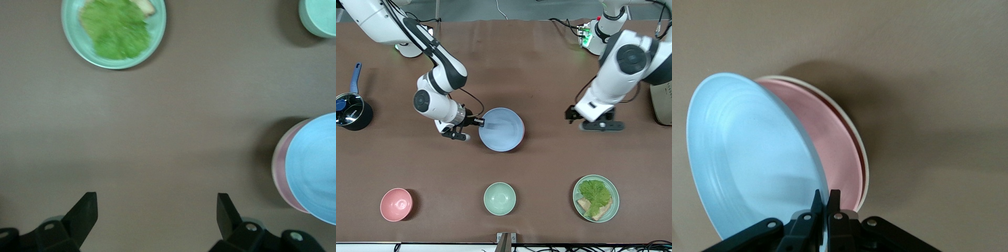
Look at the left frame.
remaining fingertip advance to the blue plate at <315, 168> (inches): 10
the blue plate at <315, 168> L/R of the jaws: right
